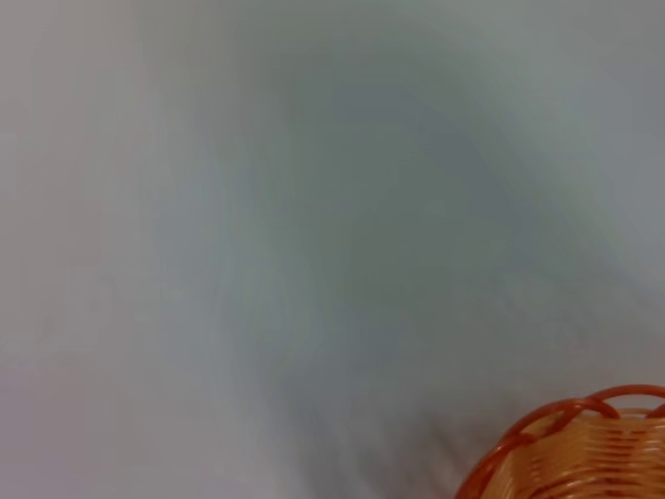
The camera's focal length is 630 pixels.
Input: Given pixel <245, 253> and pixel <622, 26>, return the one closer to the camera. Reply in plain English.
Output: It's pixel <245, 253>.
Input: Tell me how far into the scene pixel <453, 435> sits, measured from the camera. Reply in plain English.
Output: Close to 21.6 cm.
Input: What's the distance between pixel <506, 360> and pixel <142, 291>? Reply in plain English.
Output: Roughly 13.0 cm.
